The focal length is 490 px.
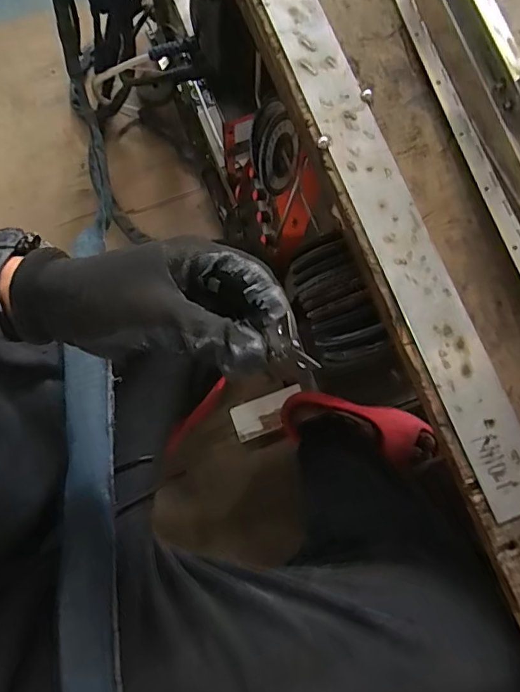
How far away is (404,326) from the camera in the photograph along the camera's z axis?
369 millimetres

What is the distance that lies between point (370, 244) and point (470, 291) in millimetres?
83

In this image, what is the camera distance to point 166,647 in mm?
351

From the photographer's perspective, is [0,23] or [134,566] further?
[0,23]

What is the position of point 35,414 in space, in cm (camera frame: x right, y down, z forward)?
(-18.0, 5.1, 39.1)

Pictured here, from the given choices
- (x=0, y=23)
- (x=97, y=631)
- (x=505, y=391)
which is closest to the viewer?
(x=97, y=631)

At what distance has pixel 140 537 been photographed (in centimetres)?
39.7

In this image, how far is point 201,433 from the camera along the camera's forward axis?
42.08 inches

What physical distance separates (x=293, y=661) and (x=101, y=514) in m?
0.157

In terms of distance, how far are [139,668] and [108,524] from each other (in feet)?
0.286

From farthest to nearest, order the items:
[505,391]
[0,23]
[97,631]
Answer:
[0,23] > [505,391] > [97,631]

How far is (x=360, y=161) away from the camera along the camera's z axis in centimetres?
38.0

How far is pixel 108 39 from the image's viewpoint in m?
1.100

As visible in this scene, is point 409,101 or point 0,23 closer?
point 409,101

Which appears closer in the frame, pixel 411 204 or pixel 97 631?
pixel 97 631

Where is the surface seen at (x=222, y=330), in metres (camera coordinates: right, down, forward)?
(-0.020, -0.010, 0.250)

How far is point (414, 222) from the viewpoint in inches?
14.89

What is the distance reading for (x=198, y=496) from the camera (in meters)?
1.049

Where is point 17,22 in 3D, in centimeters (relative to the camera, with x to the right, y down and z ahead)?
(-63.6, -85.1, 114.7)

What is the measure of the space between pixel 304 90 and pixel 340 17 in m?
0.082

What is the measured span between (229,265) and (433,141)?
24.2 centimetres

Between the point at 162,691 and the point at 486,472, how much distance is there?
0.828 ft

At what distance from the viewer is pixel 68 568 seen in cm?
33.7
